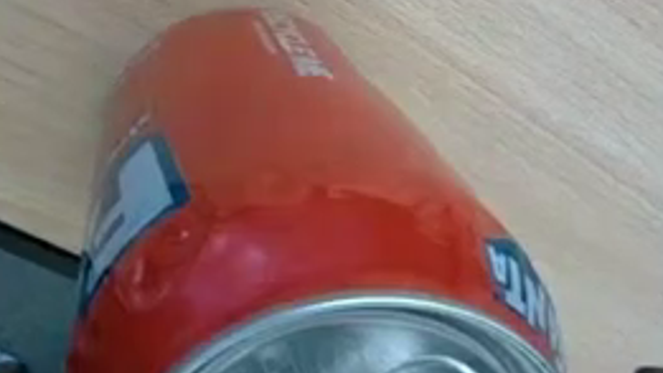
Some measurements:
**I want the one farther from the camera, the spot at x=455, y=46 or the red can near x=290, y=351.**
Probably the spot at x=455, y=46.

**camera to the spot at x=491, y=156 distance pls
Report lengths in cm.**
21.6 cm.

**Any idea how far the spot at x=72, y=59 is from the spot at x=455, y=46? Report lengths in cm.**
Straight line: 9.0 cm.

